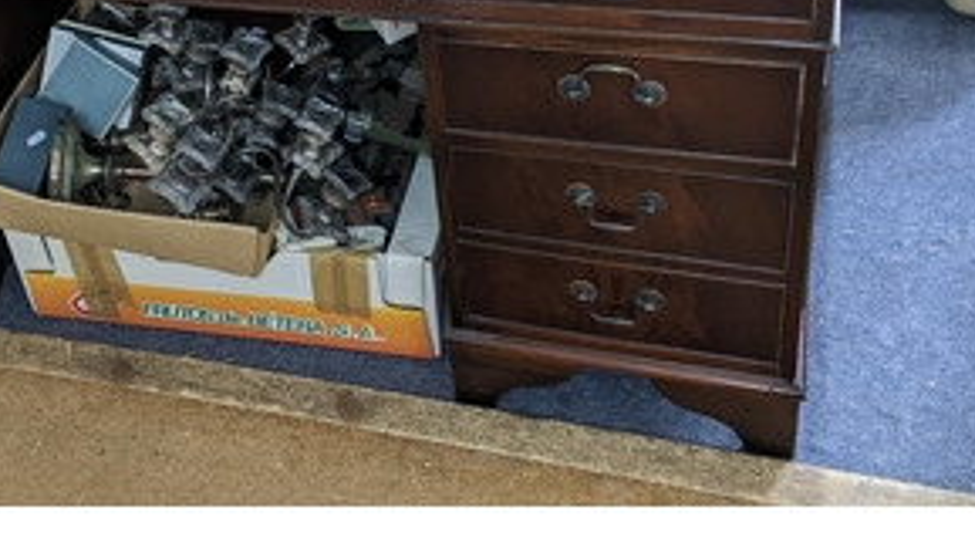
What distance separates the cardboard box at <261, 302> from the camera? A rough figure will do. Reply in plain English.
Measured from the camera, the cardboard box at <261, 302> is 253cm away.

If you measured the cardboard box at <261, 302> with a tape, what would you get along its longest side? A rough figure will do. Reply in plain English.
Tip to tip, the cardboard box at <261, 302> measures about 51cm.

